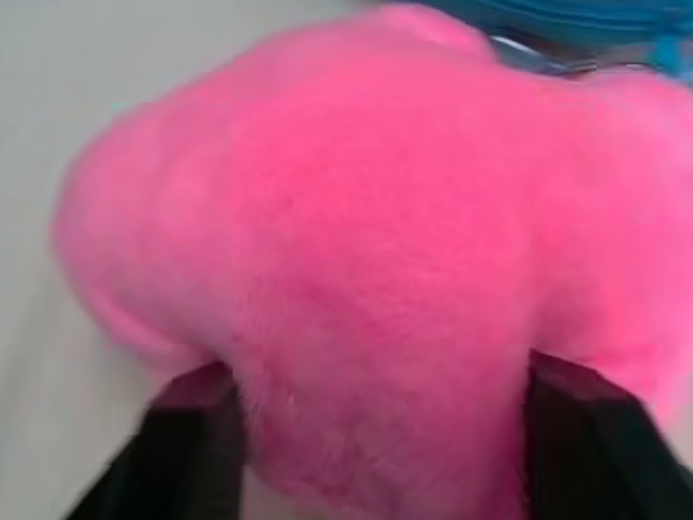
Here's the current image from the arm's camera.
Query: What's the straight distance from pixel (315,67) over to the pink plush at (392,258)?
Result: 2.9 cm
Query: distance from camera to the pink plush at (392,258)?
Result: 8.0 cm
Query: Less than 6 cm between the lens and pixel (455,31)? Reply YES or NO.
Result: NO
